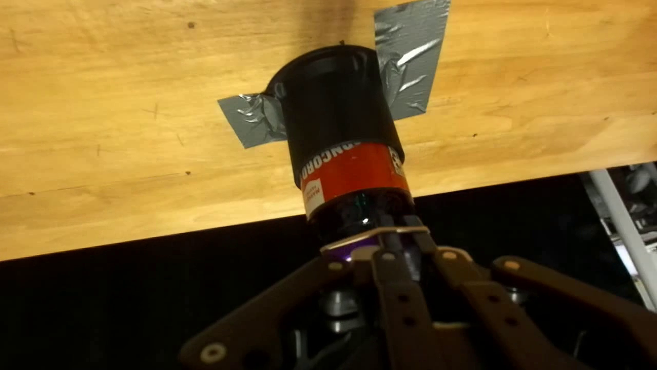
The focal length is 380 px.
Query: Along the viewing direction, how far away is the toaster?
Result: Not in frame
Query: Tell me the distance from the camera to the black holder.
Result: Roughly 9.5 in
